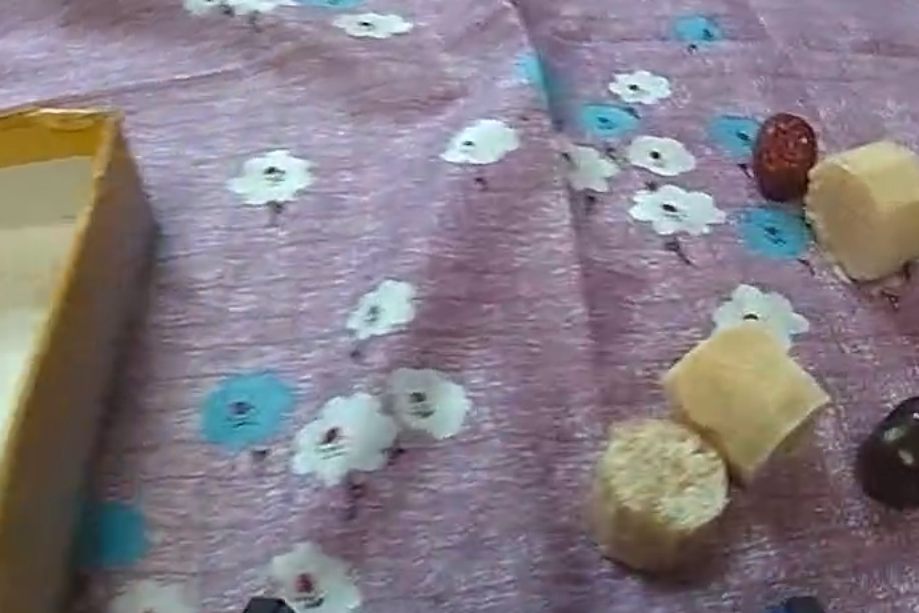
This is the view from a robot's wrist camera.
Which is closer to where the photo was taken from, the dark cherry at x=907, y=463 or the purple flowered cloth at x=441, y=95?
dark cherry
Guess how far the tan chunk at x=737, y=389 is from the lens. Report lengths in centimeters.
18.0
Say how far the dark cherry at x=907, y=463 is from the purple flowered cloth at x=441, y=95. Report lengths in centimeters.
17.6
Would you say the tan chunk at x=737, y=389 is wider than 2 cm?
yes
